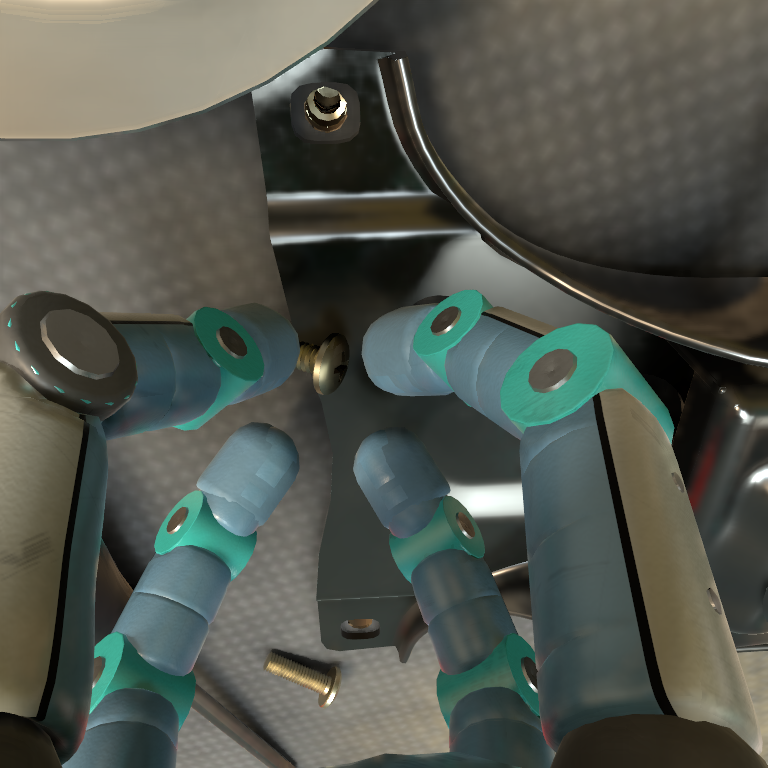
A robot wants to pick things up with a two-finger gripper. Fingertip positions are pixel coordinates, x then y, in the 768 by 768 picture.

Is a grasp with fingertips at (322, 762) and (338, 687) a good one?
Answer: No

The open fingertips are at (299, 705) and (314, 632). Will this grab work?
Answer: Yes

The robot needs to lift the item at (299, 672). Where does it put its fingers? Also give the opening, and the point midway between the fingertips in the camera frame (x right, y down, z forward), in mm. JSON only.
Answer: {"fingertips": [[293, 701], [321, 638]], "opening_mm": 37, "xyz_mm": [-25, 94, 213]}

